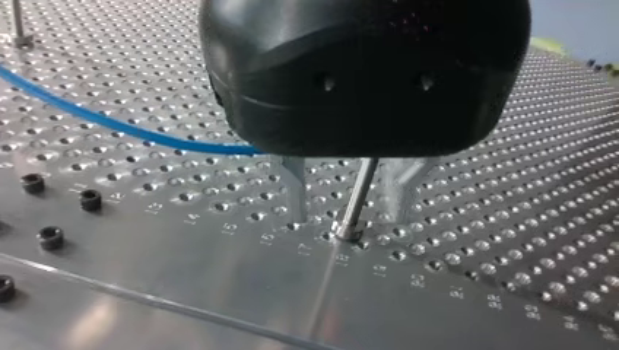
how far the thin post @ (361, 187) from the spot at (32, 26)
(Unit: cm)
About 33.5 cm apart.
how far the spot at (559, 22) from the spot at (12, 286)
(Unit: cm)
About 98.3 cm apart.
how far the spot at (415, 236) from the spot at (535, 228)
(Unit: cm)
About 9.4 cm apart.
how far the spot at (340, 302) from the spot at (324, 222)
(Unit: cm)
About 5.7 cm apart.
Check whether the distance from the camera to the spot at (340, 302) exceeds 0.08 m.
yes
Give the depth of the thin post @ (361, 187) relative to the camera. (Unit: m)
0.227 m from the camera.
